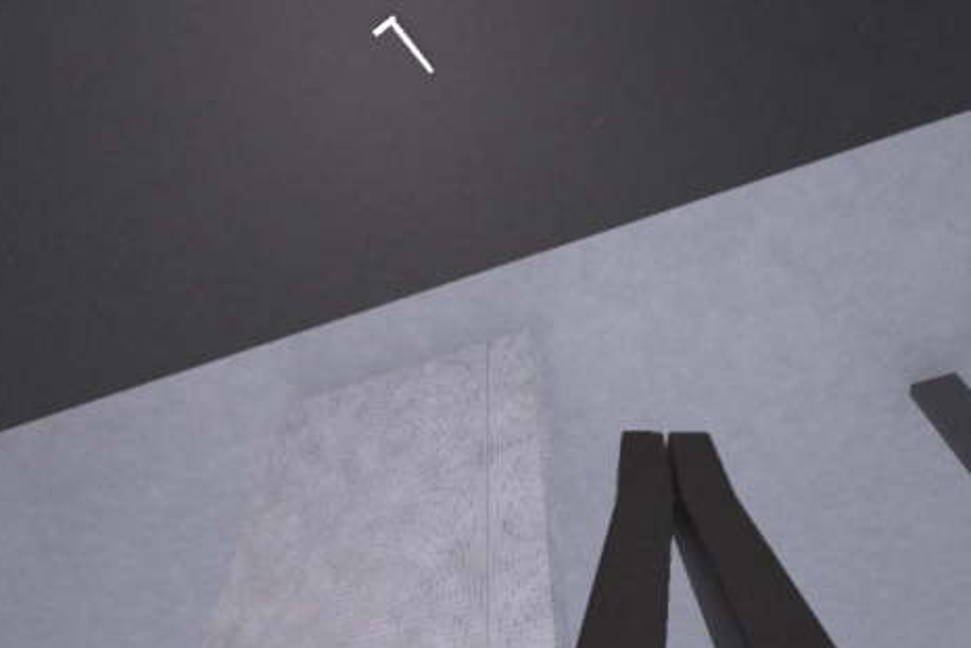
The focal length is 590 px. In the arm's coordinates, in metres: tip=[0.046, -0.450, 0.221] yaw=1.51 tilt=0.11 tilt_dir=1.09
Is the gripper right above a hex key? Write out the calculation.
Hex key: pixel (406, 38)
Where the gripper would land: (552, 70)
Gap right in the picture ≈ -0.081 m
Gap up in the picture ≈ 0.020 m
Picture right, in the arm's axes = (cos(yaw), sin(yaw)) = (cos(1.51), sin(1.51)) = (0.061, 0.998)
Picture up, in the arm's axes = (-sin(yaw), cos(yaw)) = (-0.998, 0.061)
Move = gap right · picture right + gap up · picture up = -0.081 · (0.061, 0.998) + 0.020 · (-0.998, 0.061) = (-0.025, -0.080) m
Target = tip + move = (0.046, -0.450) + (-0.025, -0.080) = (0.021, -0.530) m
Distance to move = √((-0.025)² + (-0.080)²) = 0.084 m
Lined up (within 0.02 m)? 0.084 ≥ 0.02, so no
